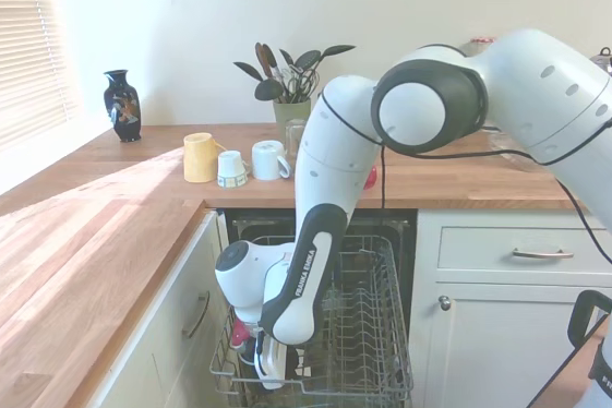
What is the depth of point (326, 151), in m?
0.589
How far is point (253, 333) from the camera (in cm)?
79.4
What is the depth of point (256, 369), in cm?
76.7
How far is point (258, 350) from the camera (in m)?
0.760
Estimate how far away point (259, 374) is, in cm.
77.0
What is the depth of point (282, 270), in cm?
71.8
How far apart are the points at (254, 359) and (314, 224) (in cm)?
32.5
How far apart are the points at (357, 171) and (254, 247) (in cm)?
24.9
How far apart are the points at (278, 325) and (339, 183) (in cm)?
24.0
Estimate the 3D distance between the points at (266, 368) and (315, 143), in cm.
42.4
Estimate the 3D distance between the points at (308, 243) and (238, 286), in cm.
18.8
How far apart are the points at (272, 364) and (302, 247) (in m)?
0.279
